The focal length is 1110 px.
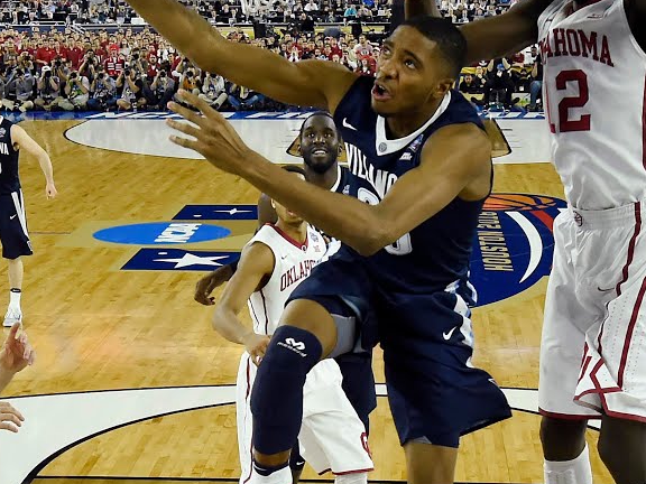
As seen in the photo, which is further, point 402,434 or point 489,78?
point 489,78

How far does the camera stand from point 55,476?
5406 millimetres

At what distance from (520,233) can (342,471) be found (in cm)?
714

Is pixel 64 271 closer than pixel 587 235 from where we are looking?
No

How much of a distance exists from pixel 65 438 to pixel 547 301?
3236mm

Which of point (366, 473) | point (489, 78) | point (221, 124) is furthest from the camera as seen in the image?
point (489, 78)

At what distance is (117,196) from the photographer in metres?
13.3

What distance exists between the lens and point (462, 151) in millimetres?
3002

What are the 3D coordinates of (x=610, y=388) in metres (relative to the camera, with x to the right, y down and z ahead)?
(0.88, 0.45, 3.39)

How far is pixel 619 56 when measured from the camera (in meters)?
3.33

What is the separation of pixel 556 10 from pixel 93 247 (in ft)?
25.7

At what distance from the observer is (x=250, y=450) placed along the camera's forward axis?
392 cm

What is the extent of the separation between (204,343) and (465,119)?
15.7 feet

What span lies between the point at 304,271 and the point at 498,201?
27.9ft

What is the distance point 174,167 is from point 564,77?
12.4 meters

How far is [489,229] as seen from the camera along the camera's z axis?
11215 mm

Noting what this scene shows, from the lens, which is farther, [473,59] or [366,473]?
[366,473]

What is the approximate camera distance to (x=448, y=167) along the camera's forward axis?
2949 millimetres

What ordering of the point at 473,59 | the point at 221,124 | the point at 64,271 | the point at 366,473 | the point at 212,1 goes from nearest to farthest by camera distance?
the point at 221,124
the point at 473,59
the point at 366,473
the point at 64,271
the point at 212,1

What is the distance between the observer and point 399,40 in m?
3.12

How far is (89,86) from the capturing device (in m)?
23.6

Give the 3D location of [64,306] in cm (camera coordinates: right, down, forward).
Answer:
(-200, 50, 869)

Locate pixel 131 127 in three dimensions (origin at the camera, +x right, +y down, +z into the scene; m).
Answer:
(-3.47, -2.09, 20.35)
